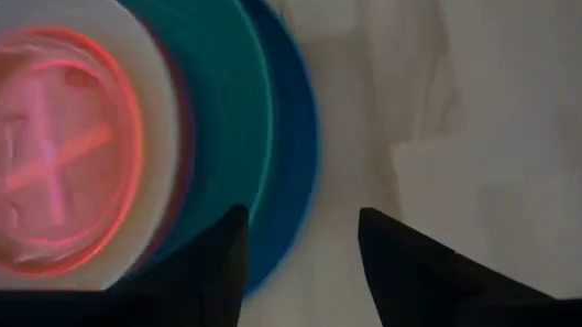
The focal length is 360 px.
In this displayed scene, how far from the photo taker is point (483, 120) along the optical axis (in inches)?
7.72

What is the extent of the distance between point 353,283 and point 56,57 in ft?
0.678

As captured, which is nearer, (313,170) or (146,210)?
(146,210)

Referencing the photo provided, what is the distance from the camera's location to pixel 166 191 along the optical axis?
0.560ft

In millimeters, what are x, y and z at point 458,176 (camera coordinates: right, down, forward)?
(92, 7, 198)

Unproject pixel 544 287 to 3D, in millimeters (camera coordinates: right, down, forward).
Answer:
(134, 66, 191)

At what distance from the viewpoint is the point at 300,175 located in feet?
0.686

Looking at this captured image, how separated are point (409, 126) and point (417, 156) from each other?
0.018 meters

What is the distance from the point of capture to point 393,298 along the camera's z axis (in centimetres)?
8.4

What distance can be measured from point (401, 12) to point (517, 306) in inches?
7.50

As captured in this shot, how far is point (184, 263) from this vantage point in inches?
2.67

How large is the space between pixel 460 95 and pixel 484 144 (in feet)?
0.098

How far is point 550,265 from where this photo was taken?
190 mm

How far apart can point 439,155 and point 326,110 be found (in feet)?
0.224

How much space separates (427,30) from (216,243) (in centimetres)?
18.0

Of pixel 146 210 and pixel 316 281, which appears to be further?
pixel 316 281

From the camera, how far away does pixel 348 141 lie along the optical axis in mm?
209

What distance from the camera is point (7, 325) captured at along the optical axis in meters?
0.033

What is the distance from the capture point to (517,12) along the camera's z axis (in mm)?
193

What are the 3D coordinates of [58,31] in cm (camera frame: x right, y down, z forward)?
(-12.3, -7.0, 18.3)
